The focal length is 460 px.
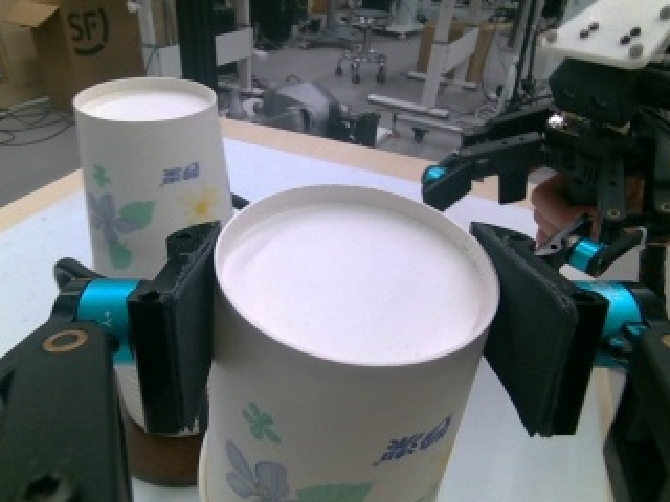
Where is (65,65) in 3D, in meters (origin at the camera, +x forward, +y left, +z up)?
(2.143, 1.331, 0.917)

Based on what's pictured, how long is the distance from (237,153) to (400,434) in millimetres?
552

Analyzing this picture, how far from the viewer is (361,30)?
3.906m

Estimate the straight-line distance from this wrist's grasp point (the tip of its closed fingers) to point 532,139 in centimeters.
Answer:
21.6

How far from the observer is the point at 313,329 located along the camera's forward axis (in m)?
0.070

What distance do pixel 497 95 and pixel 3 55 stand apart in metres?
2.857

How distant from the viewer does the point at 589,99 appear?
249mm

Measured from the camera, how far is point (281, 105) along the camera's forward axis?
2031 mm

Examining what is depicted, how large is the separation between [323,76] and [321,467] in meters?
3.325

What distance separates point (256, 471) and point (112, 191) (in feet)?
0.408

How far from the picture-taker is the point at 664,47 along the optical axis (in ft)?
0.759

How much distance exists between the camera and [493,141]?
0.297 m

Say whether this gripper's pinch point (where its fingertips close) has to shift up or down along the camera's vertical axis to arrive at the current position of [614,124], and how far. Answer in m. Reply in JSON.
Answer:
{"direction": "up", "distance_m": 0.074}

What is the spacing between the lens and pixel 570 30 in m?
0.246

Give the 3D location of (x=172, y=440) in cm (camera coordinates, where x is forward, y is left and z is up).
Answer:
(23.8, 8.8, -10.2)

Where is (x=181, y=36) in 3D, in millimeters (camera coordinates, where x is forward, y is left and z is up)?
(1290, 450, 626)

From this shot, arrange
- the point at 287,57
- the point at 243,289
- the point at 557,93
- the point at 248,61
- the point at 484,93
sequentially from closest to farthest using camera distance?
1. the point at 243,289
2. the point at 557,93
3. the point at 248,61
4. the point at 484,93
5. the point at 287,57

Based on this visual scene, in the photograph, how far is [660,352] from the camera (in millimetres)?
66

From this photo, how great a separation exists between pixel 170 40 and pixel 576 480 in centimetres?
237.2

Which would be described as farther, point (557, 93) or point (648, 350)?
point (557, 93)

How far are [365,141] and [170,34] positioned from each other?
3.584 feet

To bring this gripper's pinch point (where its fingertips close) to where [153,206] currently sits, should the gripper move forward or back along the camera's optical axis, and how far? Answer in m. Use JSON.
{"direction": "forward", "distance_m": 0.052}

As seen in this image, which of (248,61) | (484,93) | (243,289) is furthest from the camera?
(484,93)

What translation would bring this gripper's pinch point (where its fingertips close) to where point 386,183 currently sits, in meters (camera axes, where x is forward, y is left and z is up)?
(0.432, -0.058, 0.088)

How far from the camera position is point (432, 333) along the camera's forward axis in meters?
0.073

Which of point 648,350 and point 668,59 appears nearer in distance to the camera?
point 648,350

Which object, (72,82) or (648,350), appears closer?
(648,350)
